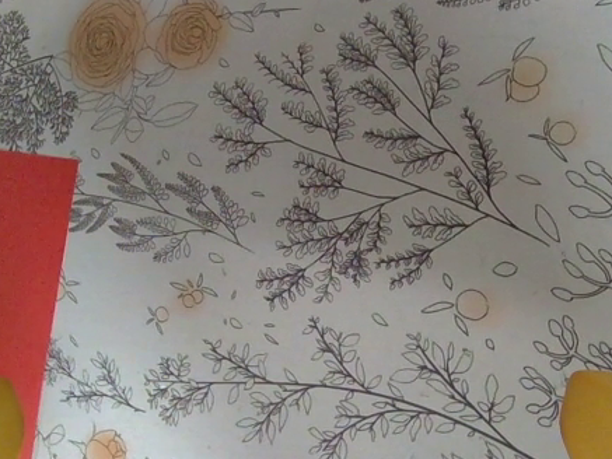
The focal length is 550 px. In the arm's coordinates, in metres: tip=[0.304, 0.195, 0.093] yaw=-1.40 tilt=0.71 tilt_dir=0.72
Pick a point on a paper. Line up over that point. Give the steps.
Paper: pixel (388, 112)
Going straight down, the gripper lands at: (398, 349)
Offset right in the picture ~ 0.001 m
Offset up in the picture ~ 0.074 m
Picture right, in the arm's axes = (cos(yaw), sin(yaw)) = (cos(-1.40), sin(-1.40)) = (0.170, -0.985)
Picture up, in the arm's axes = (-sin(yaw), cos(yaw)) = (0.985, 0.170)
Move = offset right * picture right + offset up * picture up = 0.001 * (0.170, -0.985) + 0.074 * (0.985, 0.170) = (0.073, 0.012) m
Target = tip + move = (0.304, 0.195) + (0.073, 0.012) = (0.377, 0.207) m
Length of the move = sqrt(0.073**2 + 0.012**2) = 0.074 m
Already lined up (within 0.02 m)? 0.074 >= 0.02, so no
